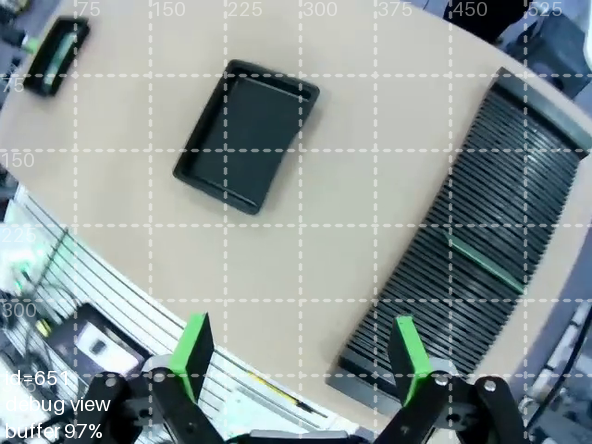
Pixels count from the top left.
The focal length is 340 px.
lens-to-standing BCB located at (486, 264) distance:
0.383 m
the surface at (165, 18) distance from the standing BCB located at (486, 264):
0.654 m
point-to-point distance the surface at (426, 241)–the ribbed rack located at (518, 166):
0.172 m
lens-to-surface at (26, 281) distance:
0.640 m
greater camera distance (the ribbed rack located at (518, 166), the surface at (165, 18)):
The surface at (165, 18)
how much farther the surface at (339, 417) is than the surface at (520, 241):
0.192 m
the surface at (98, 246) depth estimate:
0.490 m
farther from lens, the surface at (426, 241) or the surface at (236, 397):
The surface at (236, 397)
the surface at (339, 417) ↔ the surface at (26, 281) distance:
0.814 m
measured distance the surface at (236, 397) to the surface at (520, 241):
0.561 m
